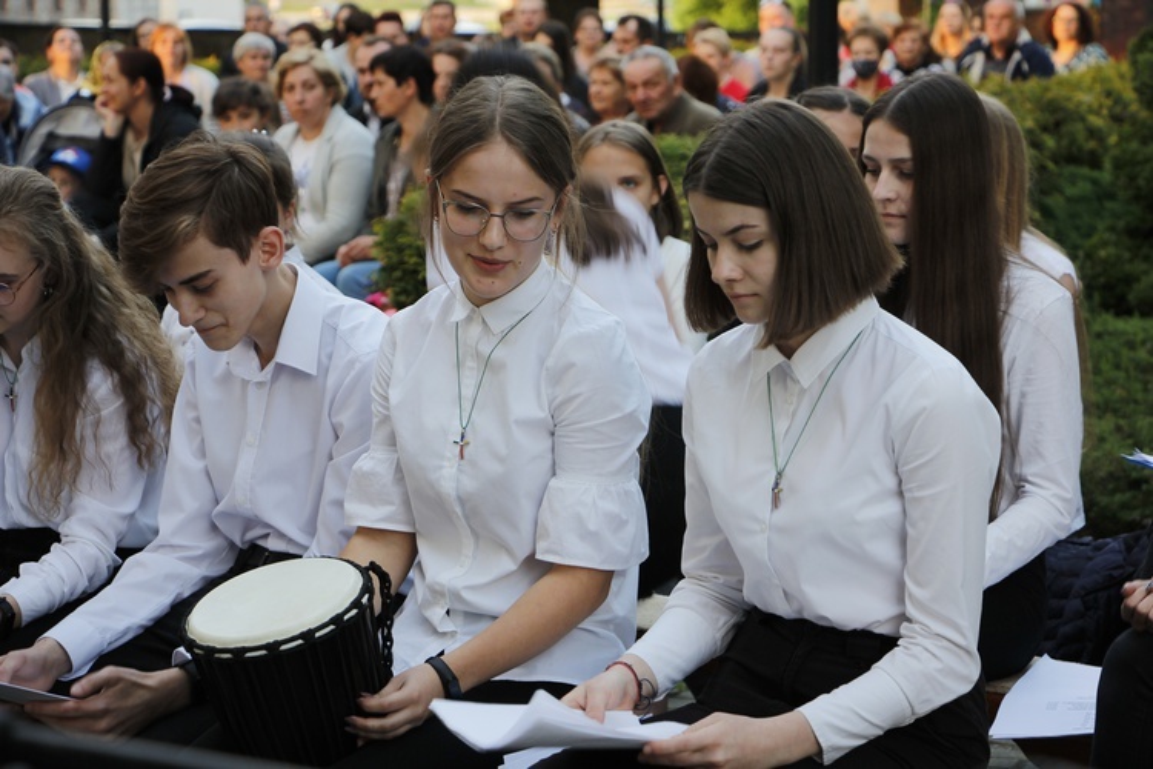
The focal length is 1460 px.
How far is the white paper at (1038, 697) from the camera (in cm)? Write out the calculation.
Endpoints: (998, 708), (1096, 707)
Physical span ~ 20.5 cm
Span in pixels = sqrt((1096 - 998)**2 + (708 - 707)**2) = 98 px
Distance = focal length * physical span / span in pixels = 1460 * 20.5 / 98 = 305.4 cm
